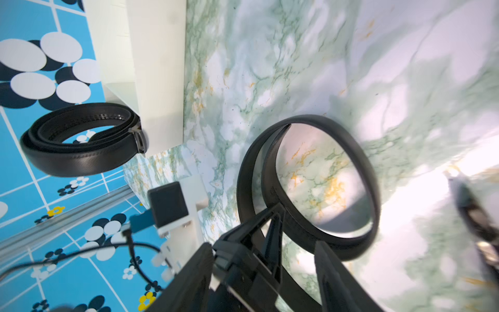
Q: need to line up on the metal buckle, how much each way
1) 18 cm right; 0 cm up
2) 18 cm left; 0 cm up
A: 2) 18 cm left; 0 cm up
Q: What distance separates the belt seen at (299, 229) from the camera?
1) 41 cm
2) 22 cm
A: 2) 22 cm
Q: Determine the left-right offset of the belt seen at (299, 229) from the fingertips.
1) 5 cm right
2) 5 cm left
A: 1) 5 cm right
Q: Along the approach direction, how far must the gripper still advance to reach the metal buckle?
1) 18 cm
2) 6 cm
3) 10 cm
A: 1) 18 cm
